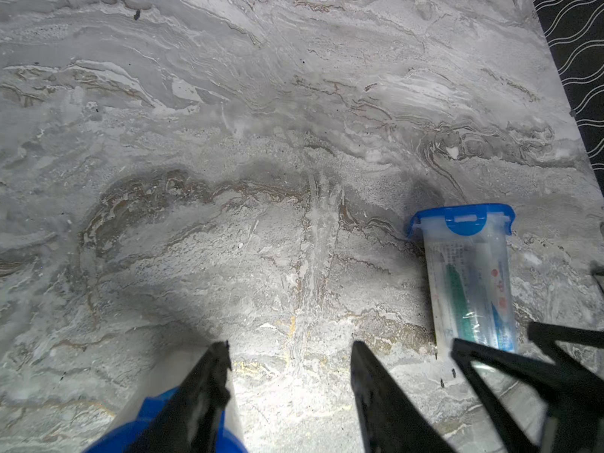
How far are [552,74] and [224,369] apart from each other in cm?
68.8

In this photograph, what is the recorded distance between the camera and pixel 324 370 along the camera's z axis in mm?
262

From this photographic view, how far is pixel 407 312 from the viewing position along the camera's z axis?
11.81 inches

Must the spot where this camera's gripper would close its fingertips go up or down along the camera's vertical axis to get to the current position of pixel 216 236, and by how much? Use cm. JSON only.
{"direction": "up", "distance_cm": 3.7}

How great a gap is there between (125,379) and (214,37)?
0.337 m

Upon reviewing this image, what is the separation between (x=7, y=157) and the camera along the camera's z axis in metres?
0.204

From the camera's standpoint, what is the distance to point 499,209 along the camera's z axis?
0.857 feet

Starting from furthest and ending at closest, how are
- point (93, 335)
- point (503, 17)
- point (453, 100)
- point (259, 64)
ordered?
point (503, 17), point (453, 100), point (259, 64), point (93, 335)

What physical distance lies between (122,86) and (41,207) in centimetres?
13.1

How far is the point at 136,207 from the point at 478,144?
453mm

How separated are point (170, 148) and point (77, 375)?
0.198 metres

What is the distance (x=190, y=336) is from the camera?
0.229 metres

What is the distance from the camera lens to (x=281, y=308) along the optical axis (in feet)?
0.845

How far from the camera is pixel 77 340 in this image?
202 mm

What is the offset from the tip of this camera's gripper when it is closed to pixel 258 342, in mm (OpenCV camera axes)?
(-38, 57, 149)

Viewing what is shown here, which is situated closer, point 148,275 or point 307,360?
point 148,275

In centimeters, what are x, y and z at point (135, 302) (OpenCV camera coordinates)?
(-14.7, 6.2, 21.9)

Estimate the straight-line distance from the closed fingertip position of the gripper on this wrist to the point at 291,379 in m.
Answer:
0.178

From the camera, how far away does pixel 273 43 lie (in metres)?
0.304

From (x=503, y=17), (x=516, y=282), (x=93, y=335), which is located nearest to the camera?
(x=93, y=335)

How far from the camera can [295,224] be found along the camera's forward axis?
10.85 inches

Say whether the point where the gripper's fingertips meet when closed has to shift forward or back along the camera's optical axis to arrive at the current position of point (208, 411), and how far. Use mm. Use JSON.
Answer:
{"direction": "back", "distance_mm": 17}

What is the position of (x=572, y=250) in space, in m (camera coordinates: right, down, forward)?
(0.403, 0.033, 0.403)

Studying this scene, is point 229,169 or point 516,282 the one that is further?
point 516,282

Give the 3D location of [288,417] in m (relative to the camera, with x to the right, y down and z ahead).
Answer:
(-0.013, 0.167, 0.245)

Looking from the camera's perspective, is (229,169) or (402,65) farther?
(402,65)

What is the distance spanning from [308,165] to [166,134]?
154 mm
